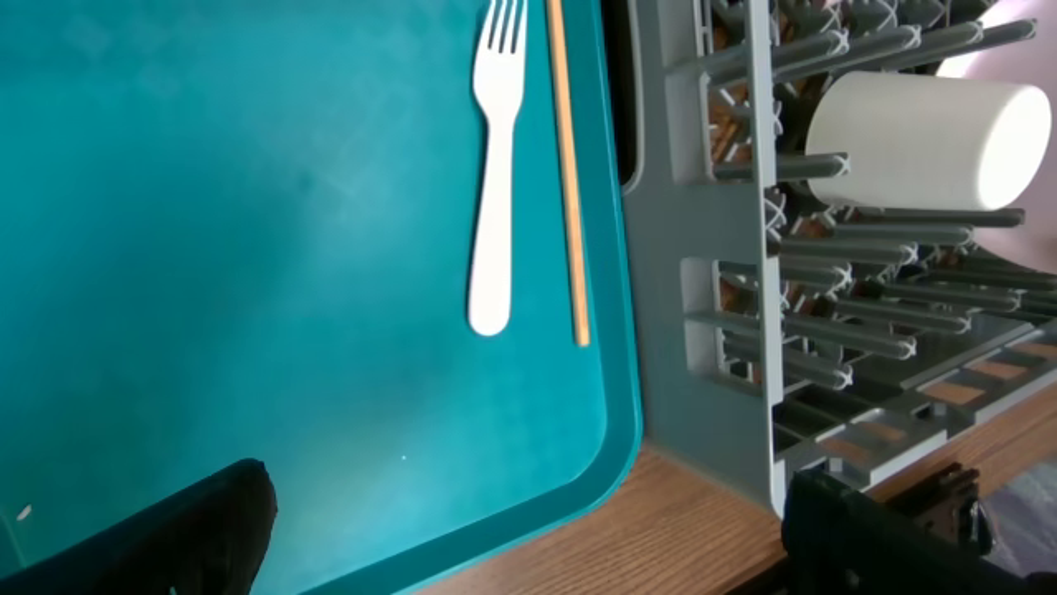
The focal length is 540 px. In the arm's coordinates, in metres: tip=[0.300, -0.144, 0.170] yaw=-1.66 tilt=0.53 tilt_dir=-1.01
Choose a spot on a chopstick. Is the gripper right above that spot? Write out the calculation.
Chopstick: pixel (565, 166)
Where the gripper would land: (368, 319)
Error right in the picture ~ 0.101 m
Error up in the picture ~ 0.075 m
Picture right, in the arm's axes = (cos(yaw), sin(yaw)) = (cos(-1.66), sin(-1.66)) = (-0.089, -0.996)
Picture up, in the arm's axes = (-sin(yaw), cos(yaw)) = (0.996, -0.089)
Move = error right * picture right + error up * picture up = 0.101 * (-0.089, -0.996) + 0.075 * (0.996, -0.089) = (0.066, -0.107) m
Goal = tip + move = (0.300, -0.144) + (0.066, -0.107) = (0.366, -0.251) m
Distance to move = sqrt(0.066**2 + (-0.107)**2) = 0.126 m
Lined up (within 0.02 m)? 0.126 >= 0.02, so no
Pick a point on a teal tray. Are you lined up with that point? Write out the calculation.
Teal tray: pixel (248, 248)
Where the gripper would land: (368, 319)
Error right in the picture ~ -0.049 m
Error up in the picture ~ 0.034 m
Picture right, in the arm's axes = (cos(yaw), sin(yaw)) = (cos(-1.66), sin(-1.66)) = (-0.089, -0.996)
Picture up, in the arm's axes = (-sin(yaw), cos(yaw)) = (0.996, -0.089)
Move = error right * picture right + error up * picture up = -0.049 * (-0.089, -0.996) + 0.034 * (0.996, -0.089) = (0.038, 0.046) m
Goal = tip + move = (0.300, -0.144) + (0.038, 0.046) = (0.338, -0.098) m
Distance to move = sqrt(0.038**2 + 0.046**2) = 0.060 m
Lined up (within 0.02 m)? 0.060 >= 0.02, so no
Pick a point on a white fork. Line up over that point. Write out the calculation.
White fork: pixel (492, 166)
Where the gripper would land: (368, 319)
Error right in the picture ~ 0.060 m
Error up in the picture ~ 0.073 m
Picture right, in the arm's axes = (cos(yaw), sin(yaw)) = (cos(-1.66), sin(-1.66)) = (-0.089, -0.996)
Picture up, in the arm's axes = (-sin(yaw), cos(yaw)) = (0.996, -0.089)
Move = error right * picture right + error up * picture up = 0.060 * (-0.089, -0.996) + 0.073 * (0.996, -0.089) = (0.067, -0.066) m
Goal = tip + move = (0.300, -0.144) + (0.067, -0.066) = (0.367, -0.210) m
Distance to move = sqrt(0.067**2 + (-0.066)**2) = 0.094 m
Lined up before the move (within 0.02 m)? 0.094 >= 0.02, so no
